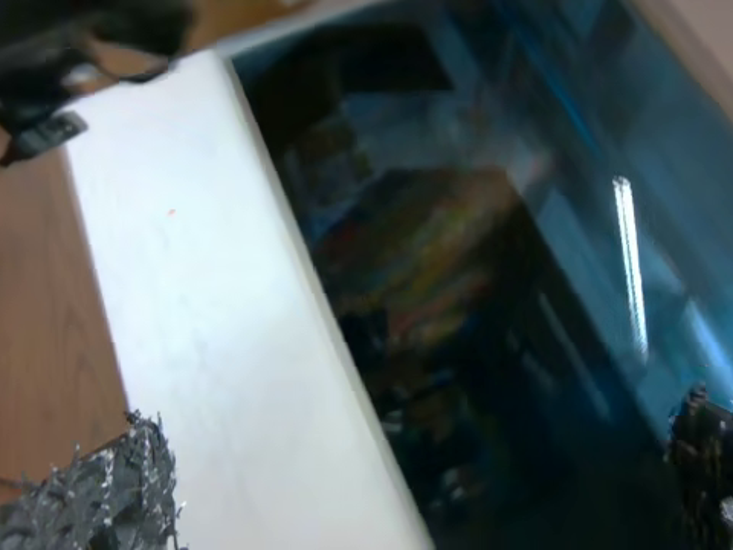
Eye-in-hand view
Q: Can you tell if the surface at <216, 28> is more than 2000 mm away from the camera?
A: No
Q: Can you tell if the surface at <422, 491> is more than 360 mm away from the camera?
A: Yes
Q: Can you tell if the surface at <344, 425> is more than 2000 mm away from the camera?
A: No
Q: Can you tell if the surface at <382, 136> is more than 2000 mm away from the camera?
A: No
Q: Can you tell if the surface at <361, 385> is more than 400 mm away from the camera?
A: Yes
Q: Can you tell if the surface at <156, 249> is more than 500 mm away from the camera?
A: Yes
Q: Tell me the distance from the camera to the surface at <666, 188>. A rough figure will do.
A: ~1020 mm
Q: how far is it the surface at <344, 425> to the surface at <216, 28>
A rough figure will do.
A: ~843 mm
